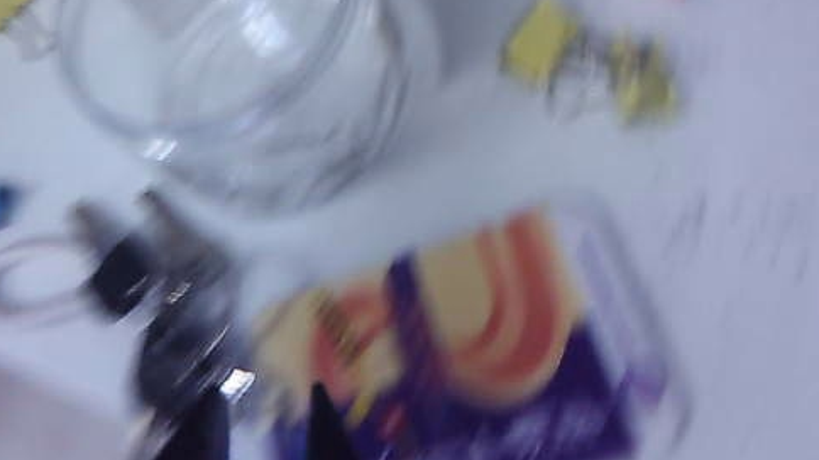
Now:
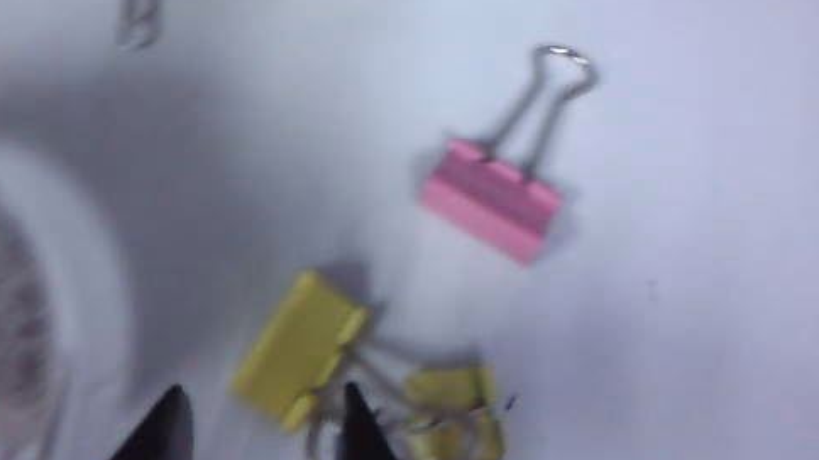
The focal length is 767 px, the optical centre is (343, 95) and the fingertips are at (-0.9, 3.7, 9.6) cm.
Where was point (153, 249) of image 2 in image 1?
[447, 7]
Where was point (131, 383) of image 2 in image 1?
[440, 75]
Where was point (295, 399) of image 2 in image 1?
[541, 63]
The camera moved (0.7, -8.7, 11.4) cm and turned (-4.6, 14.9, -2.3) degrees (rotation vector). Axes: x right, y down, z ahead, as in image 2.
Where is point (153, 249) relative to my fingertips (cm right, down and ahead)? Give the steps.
Match in image 1: (447, 7)
Lens distortion: small
Without the rotation = (447, 7) rotated by (4.6, -14.9, 2.3) degrees = (251, -56)
Disparity in y = -56 - 249 = -305 px
Pixels from centre = -56 - 95 = -151 px
Depth = (focal length * move down - pixels from centre * move ahead) / disparity = (767 * (-8.7) - (-151) * 11.4) / (-305) = (-6672.9 - (-1721.4)) / (-305) = -4951.5 / (-305) = 16.2 cm
Right of the camera = (x - centre x) * depth / focal length = (153 - 343) * 16.2 / 767 = -4.0 cm
Down from the camera = (y - centre y) * depth / focal length = (249 - 95) * 16.2 / 767 = 3.3 cm
From the fingertips = (right, down, depth) - fingertips = (-4.0, 3.3, 16.2) - (-0.9, 3.7, 9.6) = (-3.1, -0.4, 6.6) cm
If I closed now, would that point be between the fingertips? no
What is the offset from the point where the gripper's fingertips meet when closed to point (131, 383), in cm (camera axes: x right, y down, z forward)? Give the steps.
Match in image 1: (440, 75)
Lens distortion: small
Without the rotation = (440, 75) rotated by (4.6, -14.9, 2.3) degrees = (241, 13)
Disparity in y = 13 - 383 = -370 px
Pixels from centre = 13 - 95 = -82 px
Depth = (focal length * move down - pixels from centre * move ahead) / disparity = (767 * (-8.7) - (-82) * 11.4) / (-370) = (-6672.9 - (-934.8)) / (-370) = -5738.1 / (-370) = 15.5 cm
Right of the camera = (x - centre x) * depth / focal length = (131 - 343) * 15.5 / 767 = -4.3 cm
Down from the camera = (y - centre y) * depth / focal length = (383 - 95) * 15.5 / 767 = 5.8 cm
From the fingertips = (right, down, depth) - fingertips = (-4.3, 5.8, 15.5) - (-0.9, 3.7, 9.6) = (-3.4, 2.1, 5.9) cm
If I closed now, would that point be between the fingertips? no
